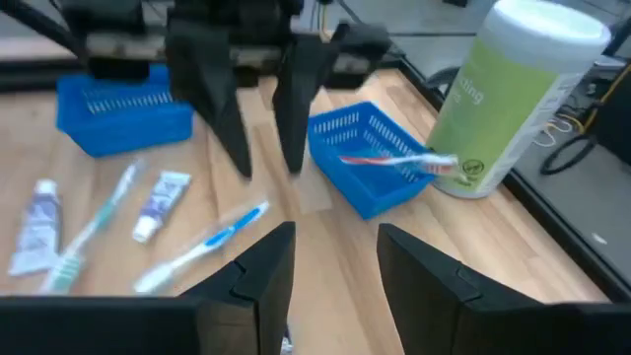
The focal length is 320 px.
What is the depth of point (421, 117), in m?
0.536
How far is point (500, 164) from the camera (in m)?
0.372
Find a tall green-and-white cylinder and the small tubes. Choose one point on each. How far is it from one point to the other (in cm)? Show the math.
Tall green-and-white cylinder: pixel (522, 94), depth ~ 30.6 cm
Small tubes: pixel (161, 205), depth ~ 34.5 cm
Offset across the image ~ 38.2 cm
Depth offset = 34.5 - 30.6 = 3.9 cm
Distance = sqrt(offset across the image**2 + depth offset**2) = sqrt(38.2**2 + 3.9**2) = 38.4 cm
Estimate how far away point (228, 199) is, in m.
0.379
